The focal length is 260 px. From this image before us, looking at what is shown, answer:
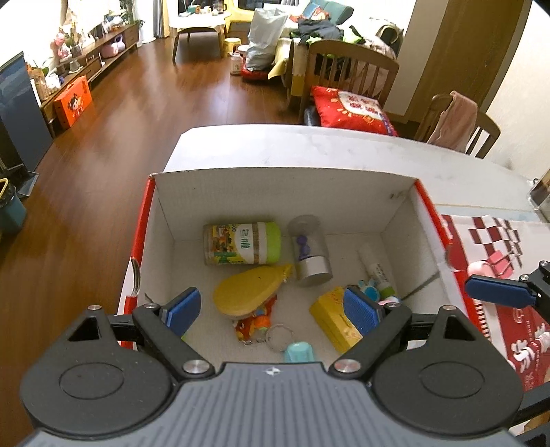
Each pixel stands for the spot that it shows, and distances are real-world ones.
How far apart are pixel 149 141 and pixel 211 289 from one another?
5.318ft

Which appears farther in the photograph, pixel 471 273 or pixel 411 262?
pixel 471 273

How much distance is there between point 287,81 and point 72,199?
1.704 metres

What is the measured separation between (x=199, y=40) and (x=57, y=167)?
2887 mm

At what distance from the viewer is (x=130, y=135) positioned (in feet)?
5.135

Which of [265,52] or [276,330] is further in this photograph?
[265,52]

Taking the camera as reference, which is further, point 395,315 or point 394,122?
point 394,122

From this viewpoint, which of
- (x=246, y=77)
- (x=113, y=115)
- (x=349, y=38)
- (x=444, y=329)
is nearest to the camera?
(x=444, y=329)

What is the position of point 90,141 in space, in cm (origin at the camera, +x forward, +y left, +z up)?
(149.8, 136.3, 66.2)

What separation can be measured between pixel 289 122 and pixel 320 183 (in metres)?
1.685

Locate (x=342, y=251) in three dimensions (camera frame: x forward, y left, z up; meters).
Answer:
(0.311, -0.087, -0.027)

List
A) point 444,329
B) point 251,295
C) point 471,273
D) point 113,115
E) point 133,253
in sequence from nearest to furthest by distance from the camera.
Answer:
point 444,329
point 133,253
point 251,295
point 471,273
point 113,115

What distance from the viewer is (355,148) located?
1.474ft

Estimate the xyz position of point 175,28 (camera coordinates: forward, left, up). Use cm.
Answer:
(209.9, 109.7, 228.0)

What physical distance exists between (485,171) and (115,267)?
1.433 metres

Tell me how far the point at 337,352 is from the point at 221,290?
5.38 inches

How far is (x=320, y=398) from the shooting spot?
46 mm

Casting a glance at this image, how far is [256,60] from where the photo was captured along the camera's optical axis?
1.943m

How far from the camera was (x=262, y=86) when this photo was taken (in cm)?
209.4

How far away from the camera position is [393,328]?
0.078m

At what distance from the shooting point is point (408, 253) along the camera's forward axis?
26.9 cm

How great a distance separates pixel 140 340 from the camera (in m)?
0.086

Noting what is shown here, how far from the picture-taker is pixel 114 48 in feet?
7.029
